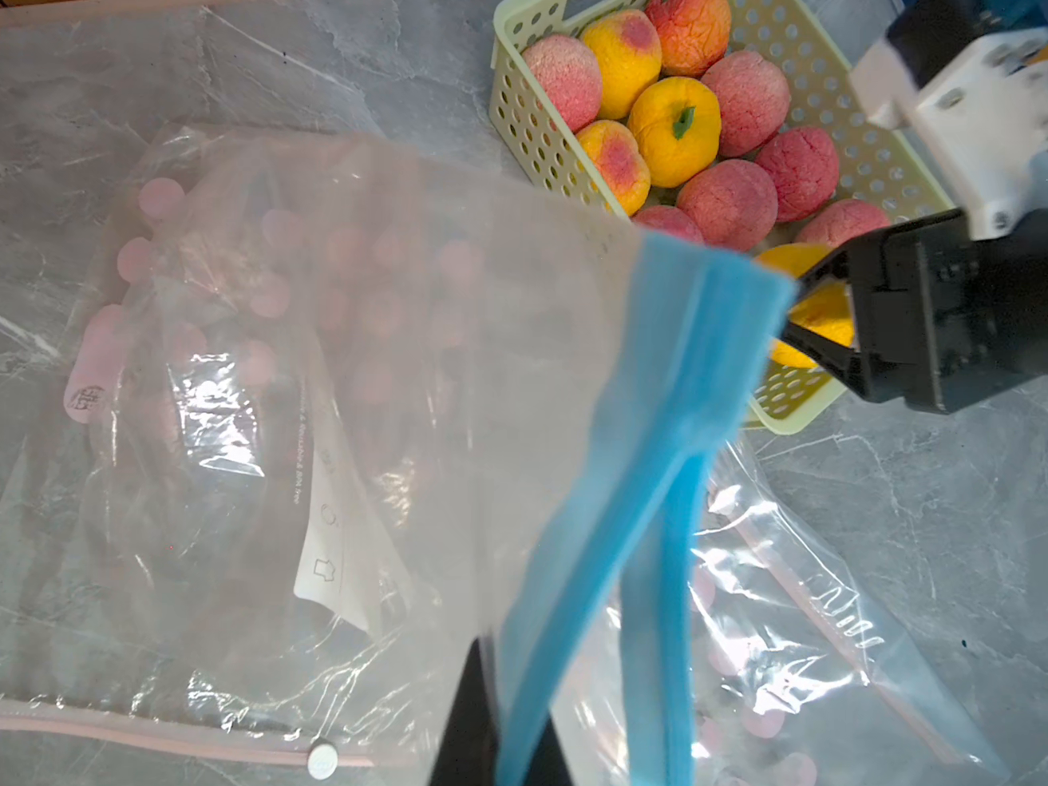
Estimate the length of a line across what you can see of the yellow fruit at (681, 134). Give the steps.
Real span ~ 6.4 cm
Edge pixels: (659, 82), (697, 172)
Apparent span = sqrt((697 - 659)**2 + (172 - 82)**2) = 98 px
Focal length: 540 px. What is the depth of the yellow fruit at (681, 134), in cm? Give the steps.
Distance from the camera = focal length * real span / apparent span = 540 * 6.4 / 98 = 35.3 cm
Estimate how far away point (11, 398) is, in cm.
30.9
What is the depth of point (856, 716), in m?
0.363
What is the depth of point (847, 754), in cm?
35.8
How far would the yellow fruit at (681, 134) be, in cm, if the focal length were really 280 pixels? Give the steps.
Distance from the camera = focal length * real span / apparent span = 280 * 6.4 / 98 = 18.3 cm
